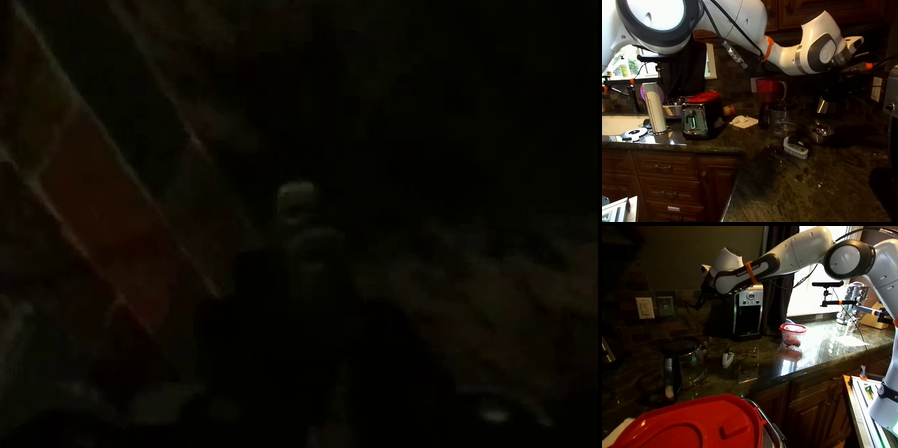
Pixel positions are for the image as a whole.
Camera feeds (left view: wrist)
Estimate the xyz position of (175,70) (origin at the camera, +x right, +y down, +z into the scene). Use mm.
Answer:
(-56, -69, 456)

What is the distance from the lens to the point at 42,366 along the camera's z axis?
1.268 ft

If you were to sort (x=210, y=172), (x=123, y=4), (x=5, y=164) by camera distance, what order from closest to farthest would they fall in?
(x=5, y=164) → (x=123, y=4) → (x=210, y=172)

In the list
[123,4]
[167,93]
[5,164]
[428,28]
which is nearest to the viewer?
[5,164]

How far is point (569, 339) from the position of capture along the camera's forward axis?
1.757ft

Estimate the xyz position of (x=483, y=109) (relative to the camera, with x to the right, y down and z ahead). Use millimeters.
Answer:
(71, -46, 429)

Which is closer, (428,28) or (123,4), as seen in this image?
(428,28)

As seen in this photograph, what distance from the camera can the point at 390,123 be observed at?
449 mm

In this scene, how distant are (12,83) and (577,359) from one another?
1.074 ft

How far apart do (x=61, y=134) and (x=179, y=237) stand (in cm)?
9.7

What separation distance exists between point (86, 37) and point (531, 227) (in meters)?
0.21

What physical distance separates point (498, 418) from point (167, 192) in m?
0.35

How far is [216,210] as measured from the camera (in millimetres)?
504

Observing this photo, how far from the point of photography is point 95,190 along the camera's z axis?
0.42 m

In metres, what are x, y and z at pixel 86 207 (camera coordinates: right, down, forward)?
(-0.088, -0.007, 0.414)

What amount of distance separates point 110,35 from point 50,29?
0.04 meters

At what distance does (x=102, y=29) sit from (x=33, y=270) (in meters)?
0.11

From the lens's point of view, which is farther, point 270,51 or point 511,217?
point 511,217

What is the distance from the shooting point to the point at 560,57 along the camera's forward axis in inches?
15.74

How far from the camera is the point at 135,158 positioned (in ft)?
1.46

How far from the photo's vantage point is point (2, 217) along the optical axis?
0.37 meters

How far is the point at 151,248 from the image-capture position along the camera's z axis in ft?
1.50

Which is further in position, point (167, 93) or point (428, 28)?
point (167, 93)
